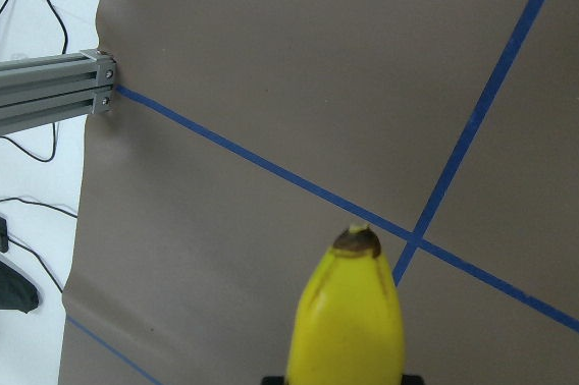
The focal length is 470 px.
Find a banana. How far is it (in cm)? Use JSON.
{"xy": [347, 347], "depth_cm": 14.1}
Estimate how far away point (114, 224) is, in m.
0.606
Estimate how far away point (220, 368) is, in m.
0.596
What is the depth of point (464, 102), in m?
0.383
